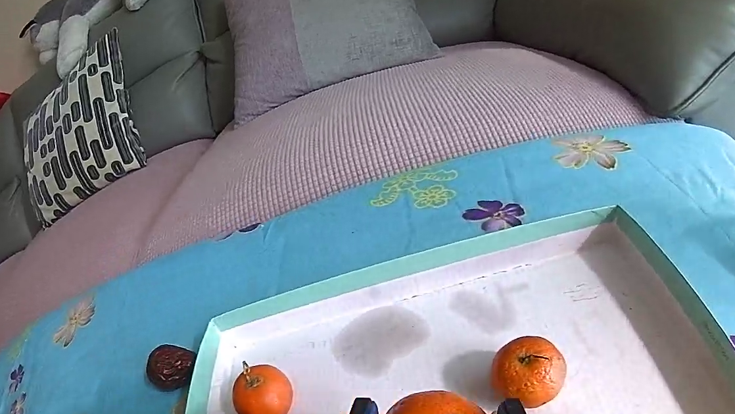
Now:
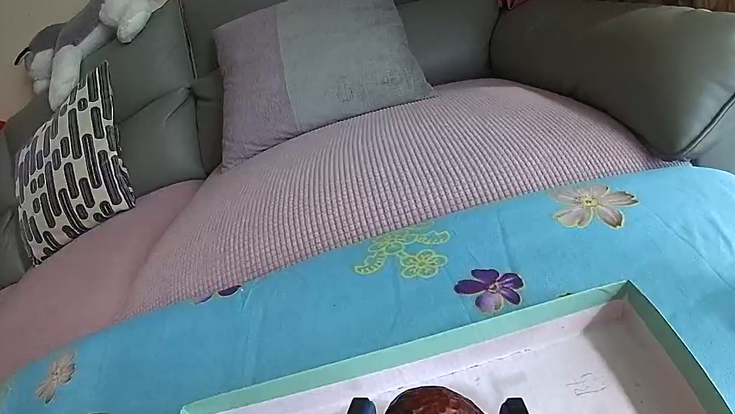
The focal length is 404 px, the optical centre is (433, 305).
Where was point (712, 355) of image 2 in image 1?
[696, 275]
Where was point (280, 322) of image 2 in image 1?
[301, 249]
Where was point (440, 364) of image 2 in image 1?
[451, 273]
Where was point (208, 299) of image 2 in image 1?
[229, 237]
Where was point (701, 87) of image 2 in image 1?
[696, 52]
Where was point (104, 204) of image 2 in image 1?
[115, 164]
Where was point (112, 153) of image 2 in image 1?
[122, 115]
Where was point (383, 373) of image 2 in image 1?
[399, 281]
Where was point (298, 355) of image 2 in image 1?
[319, 275]
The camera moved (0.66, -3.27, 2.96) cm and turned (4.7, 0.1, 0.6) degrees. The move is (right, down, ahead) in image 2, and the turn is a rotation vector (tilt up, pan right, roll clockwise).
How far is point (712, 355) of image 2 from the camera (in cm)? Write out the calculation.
Same point in image 1: (696, 275)
Lens distortion: too large to triangulate
Depth ≈ 19.9 cm
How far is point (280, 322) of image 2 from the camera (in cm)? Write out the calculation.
Same point in image 1: (301, 249)
Lens distortion: too large to triangulate
Depth ≈ 30.1 cm
